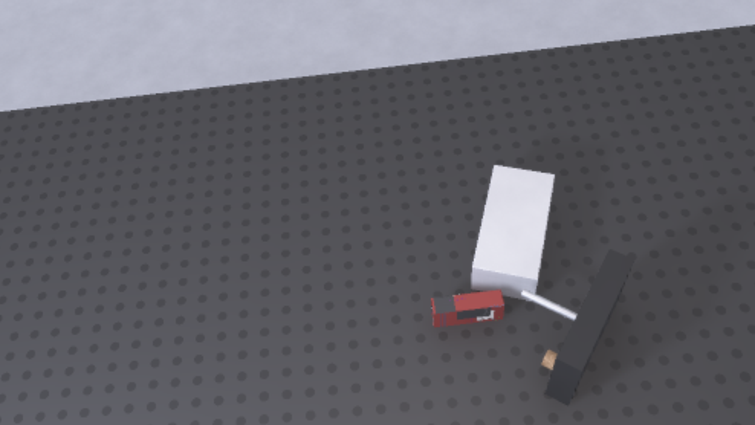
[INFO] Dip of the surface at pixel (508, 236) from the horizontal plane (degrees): 0
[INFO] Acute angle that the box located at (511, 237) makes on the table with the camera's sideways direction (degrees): 75
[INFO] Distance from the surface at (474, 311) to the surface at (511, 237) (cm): 7.9
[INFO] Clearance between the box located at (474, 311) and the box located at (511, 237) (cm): 0.9
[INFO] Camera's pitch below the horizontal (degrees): 57
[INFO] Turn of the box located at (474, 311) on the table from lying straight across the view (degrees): 6
